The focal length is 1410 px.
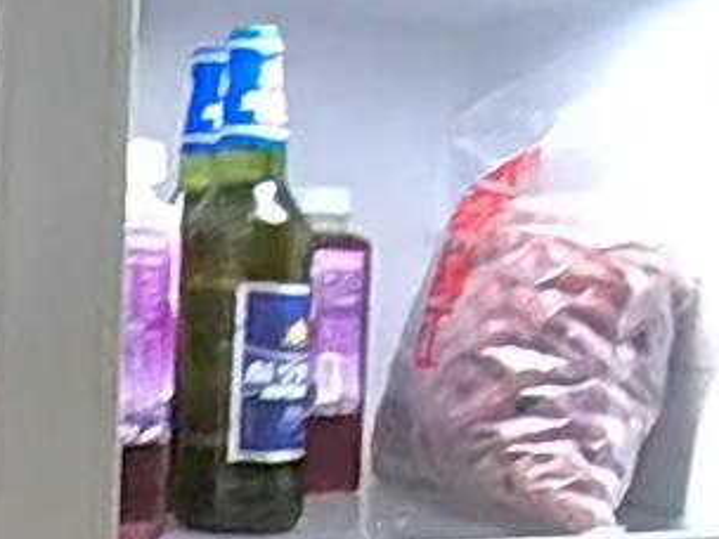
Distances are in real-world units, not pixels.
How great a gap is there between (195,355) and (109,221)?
0.901 ft

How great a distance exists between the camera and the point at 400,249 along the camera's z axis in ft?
3.437

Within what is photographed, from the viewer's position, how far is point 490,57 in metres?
0.947

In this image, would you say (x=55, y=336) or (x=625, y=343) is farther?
(x=625, y=343)

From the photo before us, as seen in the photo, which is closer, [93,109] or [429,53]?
[93,109]

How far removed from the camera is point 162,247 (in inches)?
26.94

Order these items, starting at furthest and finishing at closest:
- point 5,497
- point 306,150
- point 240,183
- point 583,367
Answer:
point 306,150, point 583,367, point 240,183, point 5,497

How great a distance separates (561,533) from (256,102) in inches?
11.05

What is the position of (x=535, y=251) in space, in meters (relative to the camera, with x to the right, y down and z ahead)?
(0.102, -0.010, 0.810)

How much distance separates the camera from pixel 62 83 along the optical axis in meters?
0.468

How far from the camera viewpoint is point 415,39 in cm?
95.0

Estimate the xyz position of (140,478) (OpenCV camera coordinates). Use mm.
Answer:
(-105, 101, 683)

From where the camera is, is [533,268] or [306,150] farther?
[306,150]

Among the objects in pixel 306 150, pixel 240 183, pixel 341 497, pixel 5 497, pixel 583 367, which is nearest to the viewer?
pixel 5 497

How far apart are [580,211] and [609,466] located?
183 mm

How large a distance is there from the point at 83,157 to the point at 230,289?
27.0 centimetres

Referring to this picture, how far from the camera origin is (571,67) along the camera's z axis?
0.908 metres

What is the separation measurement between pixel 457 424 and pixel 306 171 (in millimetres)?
287

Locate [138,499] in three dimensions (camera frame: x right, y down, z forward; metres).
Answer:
(-0.107, 0.112, 0.686)

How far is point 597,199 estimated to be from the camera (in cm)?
87.0

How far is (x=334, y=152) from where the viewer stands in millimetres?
1037

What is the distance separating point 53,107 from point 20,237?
1.72 inches

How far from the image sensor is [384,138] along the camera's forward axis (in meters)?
1.006
